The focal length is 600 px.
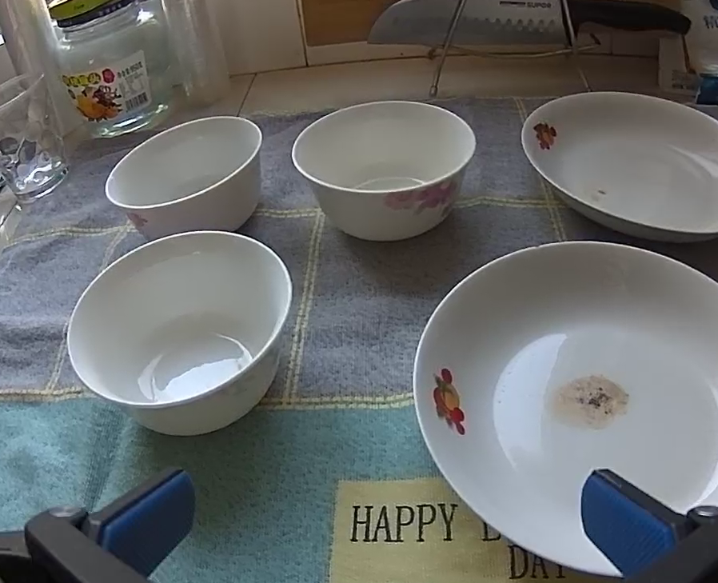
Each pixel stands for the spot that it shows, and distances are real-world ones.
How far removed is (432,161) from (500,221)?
0.061m

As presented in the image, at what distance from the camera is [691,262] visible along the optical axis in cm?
33.0

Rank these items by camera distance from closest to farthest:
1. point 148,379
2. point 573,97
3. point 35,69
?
point 148,379 → point 573,97 → point 35,69

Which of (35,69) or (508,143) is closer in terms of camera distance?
(508,143)

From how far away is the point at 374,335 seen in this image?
0.317 metres

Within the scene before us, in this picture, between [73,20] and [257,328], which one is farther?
[73,20]

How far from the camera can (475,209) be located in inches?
15.11

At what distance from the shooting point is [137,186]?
0.395m

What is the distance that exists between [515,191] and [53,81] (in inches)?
17.42

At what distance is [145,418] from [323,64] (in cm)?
46.4

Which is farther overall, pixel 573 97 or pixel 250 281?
pixel 573 97

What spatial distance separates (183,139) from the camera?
41.4 cm

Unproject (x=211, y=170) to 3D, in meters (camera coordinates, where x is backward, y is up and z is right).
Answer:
(-0.421, 0.089, -0.108)

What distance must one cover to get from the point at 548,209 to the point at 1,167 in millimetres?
455

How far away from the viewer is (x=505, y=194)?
1.293 feet

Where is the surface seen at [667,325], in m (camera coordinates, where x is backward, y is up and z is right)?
(-0.283, -0.016, 0.161)

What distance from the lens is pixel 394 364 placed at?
0.301m

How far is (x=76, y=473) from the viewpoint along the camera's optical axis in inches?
10.57

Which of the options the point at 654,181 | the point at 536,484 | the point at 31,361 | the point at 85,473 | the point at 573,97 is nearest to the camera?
the point at 536,484

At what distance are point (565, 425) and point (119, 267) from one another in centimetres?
23.6

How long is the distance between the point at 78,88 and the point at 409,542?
0.489 meters

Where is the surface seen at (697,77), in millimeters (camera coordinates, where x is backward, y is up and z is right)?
(-487, 215, 325)

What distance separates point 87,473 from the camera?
0.268 m
